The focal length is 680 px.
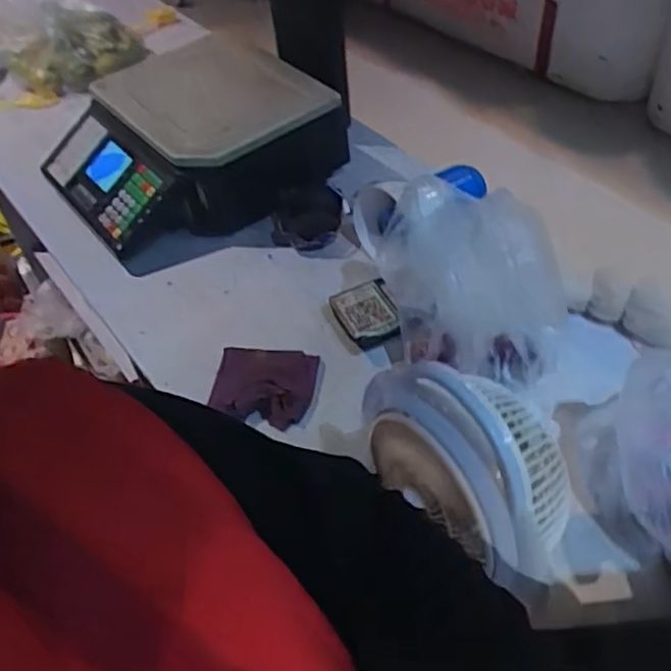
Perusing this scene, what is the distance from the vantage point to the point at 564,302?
943 millimetres

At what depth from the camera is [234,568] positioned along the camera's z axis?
10.67 inches

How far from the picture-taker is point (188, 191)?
1084 millimetres

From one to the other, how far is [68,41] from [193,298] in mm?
828

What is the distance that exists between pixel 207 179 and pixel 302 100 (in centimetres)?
20.3

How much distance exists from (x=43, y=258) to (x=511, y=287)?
1.19 meters

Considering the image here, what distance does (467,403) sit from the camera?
0.60m

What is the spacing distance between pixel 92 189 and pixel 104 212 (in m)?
0.09

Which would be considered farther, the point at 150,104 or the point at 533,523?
the point at 150,104

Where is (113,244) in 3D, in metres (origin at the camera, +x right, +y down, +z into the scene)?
(-0.352, -0.145, 1.084)

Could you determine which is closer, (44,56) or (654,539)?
(654,539)

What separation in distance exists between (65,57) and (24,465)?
1490 mm

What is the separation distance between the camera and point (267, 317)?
1027 millimetres

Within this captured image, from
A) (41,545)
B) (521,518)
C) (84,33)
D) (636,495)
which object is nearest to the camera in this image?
(41,545)

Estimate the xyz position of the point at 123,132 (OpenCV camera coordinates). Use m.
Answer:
(-0.352, -0.339, 1.138)

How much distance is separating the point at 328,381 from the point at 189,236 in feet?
1.18

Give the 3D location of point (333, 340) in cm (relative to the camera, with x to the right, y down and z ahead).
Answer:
(-0.2, 0.7, 97.6)

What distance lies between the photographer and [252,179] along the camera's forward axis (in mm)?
1092

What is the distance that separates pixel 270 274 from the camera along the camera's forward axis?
1078 millimetres

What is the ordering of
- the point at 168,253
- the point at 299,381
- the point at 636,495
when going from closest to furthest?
the point at 636,495 → the point at 299,381 → the point at 168,253

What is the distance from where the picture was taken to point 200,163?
3.464ft

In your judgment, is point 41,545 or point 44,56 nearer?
point 41,545

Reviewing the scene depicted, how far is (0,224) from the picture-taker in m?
1.77
